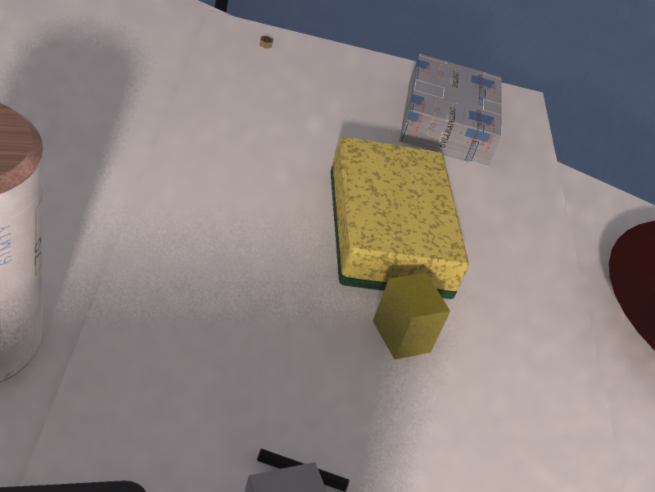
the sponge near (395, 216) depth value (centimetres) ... 50.6
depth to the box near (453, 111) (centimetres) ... 61.0
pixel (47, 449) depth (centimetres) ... 37.9
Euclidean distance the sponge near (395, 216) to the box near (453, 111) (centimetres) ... 13.9
